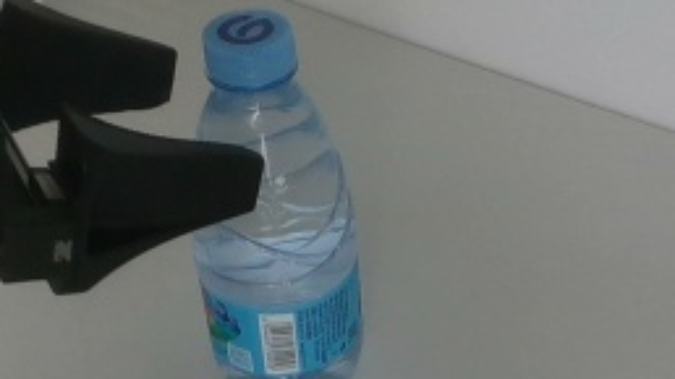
Query: In the image, does the blue cap at <247, 37> appear up or down from the bottle at <276, 254>?
(A) down (B) up
Result: B
Query: Is the blue cap at <247, 37> too wide to go between the gripper's fingers at their full opening of 5 centimeters?
(A) Yes (B) No
Result: B
